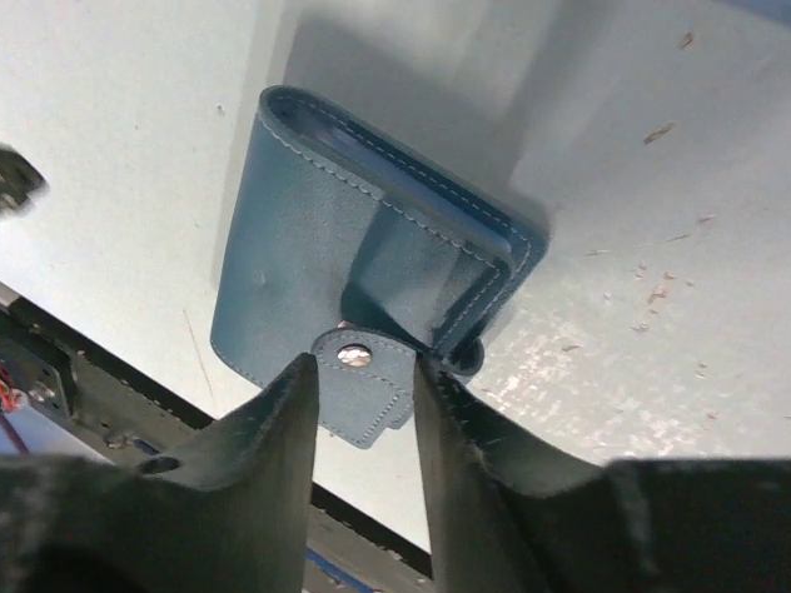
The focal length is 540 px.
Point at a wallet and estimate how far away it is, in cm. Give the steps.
Location: (379, 262)
Edges: (236, 207), (483, 360)
Apparent size = √((483 - 236)² + (360 - 207)²) = 291 px
Real size ≈ 8.0 cm
Distance from the camera = focal length · real size / apparent size = 540 · 8.0 / 291 = 14.8 cm
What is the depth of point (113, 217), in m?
0.20
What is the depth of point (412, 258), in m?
0.13
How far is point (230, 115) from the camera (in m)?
0.15
